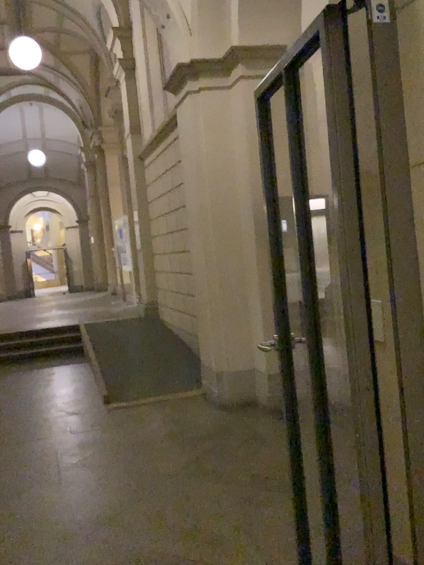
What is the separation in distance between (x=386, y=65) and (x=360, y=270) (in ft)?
1.84

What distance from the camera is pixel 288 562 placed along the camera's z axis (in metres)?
2.69

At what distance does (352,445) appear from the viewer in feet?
6.33

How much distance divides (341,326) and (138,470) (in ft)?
8.27

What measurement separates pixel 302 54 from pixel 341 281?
2.44 feet

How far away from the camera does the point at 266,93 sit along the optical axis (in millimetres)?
2089

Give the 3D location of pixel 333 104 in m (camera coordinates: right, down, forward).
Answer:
(0.34, -0.51, 1.68)

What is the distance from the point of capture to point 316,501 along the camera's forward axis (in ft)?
7.42

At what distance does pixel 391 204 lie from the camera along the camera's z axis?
1604 mm

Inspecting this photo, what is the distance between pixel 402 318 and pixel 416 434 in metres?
0.32

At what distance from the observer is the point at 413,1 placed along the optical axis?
148cm

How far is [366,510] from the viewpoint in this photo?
5.91ft

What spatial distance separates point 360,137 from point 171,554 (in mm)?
2149

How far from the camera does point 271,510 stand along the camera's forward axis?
326cm

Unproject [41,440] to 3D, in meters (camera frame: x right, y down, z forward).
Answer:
(-1.37, 1.27, 4.76)

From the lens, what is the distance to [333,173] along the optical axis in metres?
1.74

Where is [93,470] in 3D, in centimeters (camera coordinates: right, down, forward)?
(-80, 127, 401)

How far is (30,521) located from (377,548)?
2.23m
